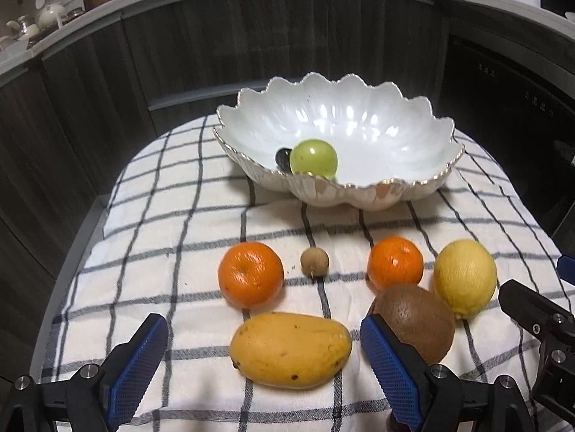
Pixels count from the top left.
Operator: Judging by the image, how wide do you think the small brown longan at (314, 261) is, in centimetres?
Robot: 2.2
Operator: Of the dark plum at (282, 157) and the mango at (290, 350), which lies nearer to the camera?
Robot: mango
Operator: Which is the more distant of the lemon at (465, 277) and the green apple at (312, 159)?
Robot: green apple
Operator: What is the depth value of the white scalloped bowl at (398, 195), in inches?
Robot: 7.8
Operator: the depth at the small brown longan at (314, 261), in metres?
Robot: 0.202
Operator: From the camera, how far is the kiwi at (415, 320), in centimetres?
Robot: 13.1
